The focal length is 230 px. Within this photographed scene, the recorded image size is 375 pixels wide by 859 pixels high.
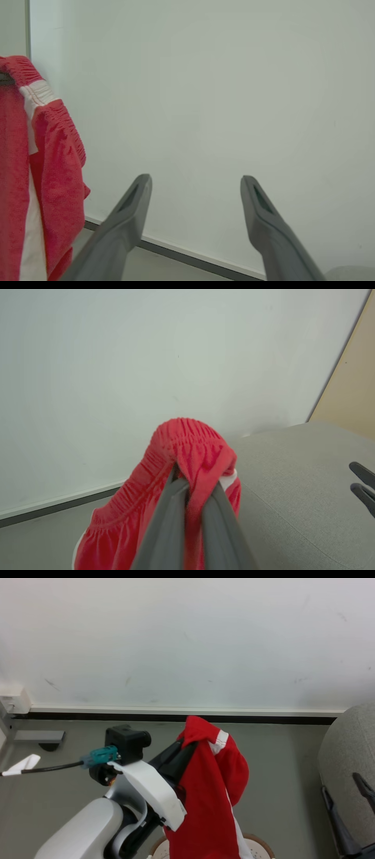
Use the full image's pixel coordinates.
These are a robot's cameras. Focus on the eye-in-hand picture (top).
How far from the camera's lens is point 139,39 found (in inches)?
32.32

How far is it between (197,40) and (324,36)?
0.353m

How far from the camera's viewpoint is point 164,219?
0.871 m

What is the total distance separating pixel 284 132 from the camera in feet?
2.151

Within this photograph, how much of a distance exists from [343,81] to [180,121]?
487 mm

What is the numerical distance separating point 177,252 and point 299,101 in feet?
2.299

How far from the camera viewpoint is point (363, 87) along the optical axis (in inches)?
22.17

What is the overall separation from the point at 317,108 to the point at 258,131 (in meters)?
0.173

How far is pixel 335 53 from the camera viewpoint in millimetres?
584

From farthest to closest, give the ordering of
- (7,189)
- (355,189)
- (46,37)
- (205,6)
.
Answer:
(46,37), (205,6), (355,189), (7,189)

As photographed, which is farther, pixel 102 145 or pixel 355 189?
pixel 102 145

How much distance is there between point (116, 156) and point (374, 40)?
35.28 inches

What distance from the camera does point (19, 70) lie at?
18.6 centimetres

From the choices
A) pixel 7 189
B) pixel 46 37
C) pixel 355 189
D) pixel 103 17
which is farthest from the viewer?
pixel 46 37

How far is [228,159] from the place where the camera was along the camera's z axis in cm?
73.5

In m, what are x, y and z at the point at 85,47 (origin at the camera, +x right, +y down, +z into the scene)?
(-0.390, -0.350, 0.924)

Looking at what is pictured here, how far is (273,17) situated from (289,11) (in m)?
0.042

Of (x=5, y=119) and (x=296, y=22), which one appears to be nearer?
(x=5, y=119)

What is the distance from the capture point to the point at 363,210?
0.583m

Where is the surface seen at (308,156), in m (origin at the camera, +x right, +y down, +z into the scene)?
(0.347, 0.044, 0.632)

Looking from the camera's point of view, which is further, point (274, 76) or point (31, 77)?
point (274, 76)

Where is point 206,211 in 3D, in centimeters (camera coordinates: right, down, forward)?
(6.6, 25.6, 79.1)

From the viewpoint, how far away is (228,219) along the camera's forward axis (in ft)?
2.488
